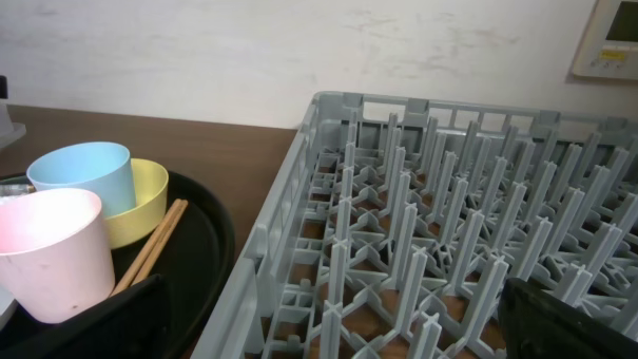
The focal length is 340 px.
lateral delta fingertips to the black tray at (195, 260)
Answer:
13.7 cm left, more or less.
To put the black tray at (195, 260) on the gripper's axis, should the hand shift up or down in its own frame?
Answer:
It's down in the gripper's frame.
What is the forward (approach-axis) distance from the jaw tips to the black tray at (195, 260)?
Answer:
About 19.2 cm, forward only.
